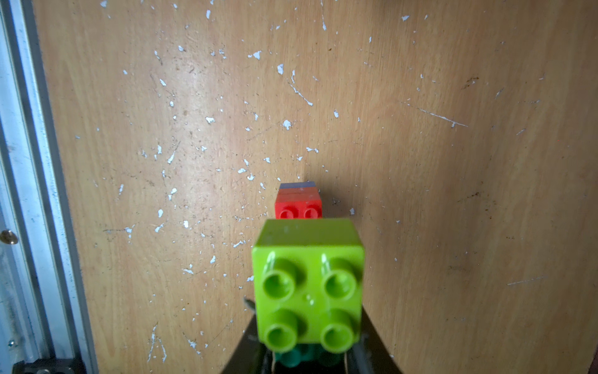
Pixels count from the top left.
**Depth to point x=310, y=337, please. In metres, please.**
Around 0.064 metres

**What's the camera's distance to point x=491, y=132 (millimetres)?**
Around 230 millimetres

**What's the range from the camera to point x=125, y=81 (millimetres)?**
Around 207 millimetres

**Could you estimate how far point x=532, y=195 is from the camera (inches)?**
Around 9.7 inches

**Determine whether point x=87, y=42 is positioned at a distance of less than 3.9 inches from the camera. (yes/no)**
No

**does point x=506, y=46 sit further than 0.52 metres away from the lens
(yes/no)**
No

